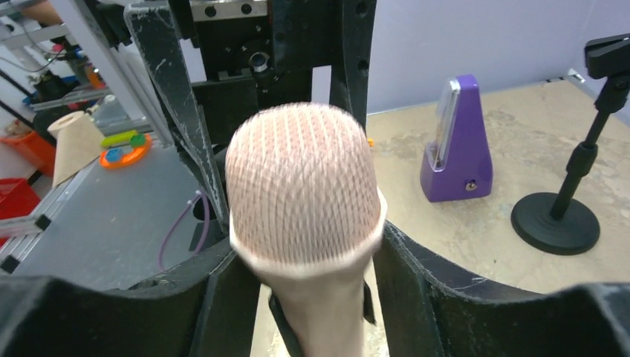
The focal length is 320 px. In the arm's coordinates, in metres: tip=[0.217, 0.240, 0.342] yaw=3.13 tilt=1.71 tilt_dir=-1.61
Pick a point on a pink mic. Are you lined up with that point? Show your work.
Pink mic: at (309, 204)
Where the gripper would land if lowered vertically: (316, 239)
Error right in the image ≈ 0.008 m (measured in the arm's xy plane; from this camera angle, the point appears left of the landing spot)
Error up in the image ≈ -0.030 m (measured in the arm's xy plane; from this camera angle, the point appears above the landing spot)
Image right, in the arm's axes = (cos(yaw), sin(yaw)) = (cos(3.13), sin(3.13)) = (-1.000, 0.012)
Image up, in the arm's axes = (-sin(yaw), cos(yaw)) = (-0.012, -1.000)
Move = error right × image right + error up × image up = 0.008 × (-1.000, 0.012) + (-0.030) × (-0.012, -1.000) = (-0.008, 0.030) m
Target = tip + move = (0.217, 0.240) + (-0.008, 0.030) = (0.209, 0.270) m
Distance to move = √((-0.008)² + 0.030²) = 0.031 m
Lined up (within 0.02 m)? 0.031 ≥ 0.02, so no
